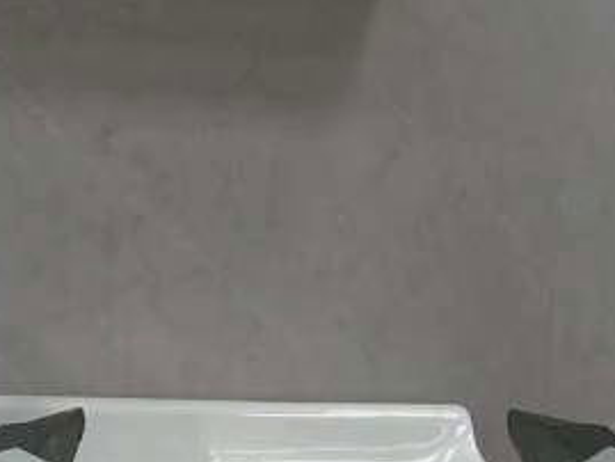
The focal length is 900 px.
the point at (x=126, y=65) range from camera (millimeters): 703
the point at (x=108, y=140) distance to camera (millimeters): 707
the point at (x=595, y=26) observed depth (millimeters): 766
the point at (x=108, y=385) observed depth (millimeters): 728
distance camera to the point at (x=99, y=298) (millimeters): 719
